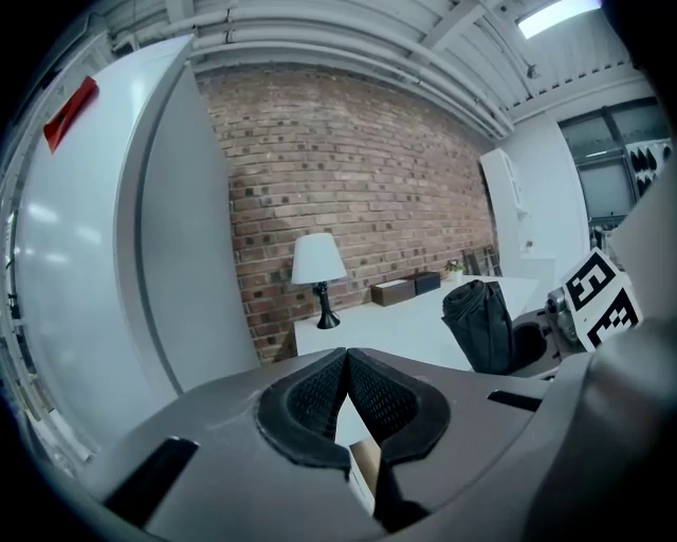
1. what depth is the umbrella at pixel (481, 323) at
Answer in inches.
5.0 in
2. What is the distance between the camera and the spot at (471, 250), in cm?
116.2 cm
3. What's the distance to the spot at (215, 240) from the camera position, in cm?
39.7 cm
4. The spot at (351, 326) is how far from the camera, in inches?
23.2 in
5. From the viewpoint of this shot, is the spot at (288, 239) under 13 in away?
No
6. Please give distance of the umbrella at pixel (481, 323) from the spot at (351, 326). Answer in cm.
49.9 cm
